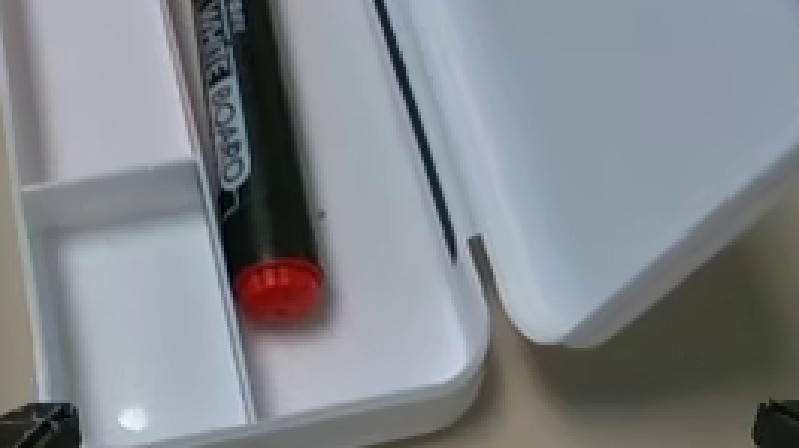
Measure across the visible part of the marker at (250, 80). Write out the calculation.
True span ≈ 1.6 cm
Opposite edges: (204, 89), (281, 75)
Span in the image = √((281 − 204)² + (89 − 75)²) = 78 px
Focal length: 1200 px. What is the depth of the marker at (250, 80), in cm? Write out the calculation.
Depth = focal length × true span ÷ span in the image = 1200 × 1.6 ÷ 78 = 24.6 cm
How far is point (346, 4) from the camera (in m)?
0.268
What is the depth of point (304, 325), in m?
0.236
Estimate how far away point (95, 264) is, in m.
0.241
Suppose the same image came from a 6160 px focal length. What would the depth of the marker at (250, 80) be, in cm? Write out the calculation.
Depth = focal length × true span ÷ span in the image = 6160 × 1.6 ÷ 78 = 126.4 cm
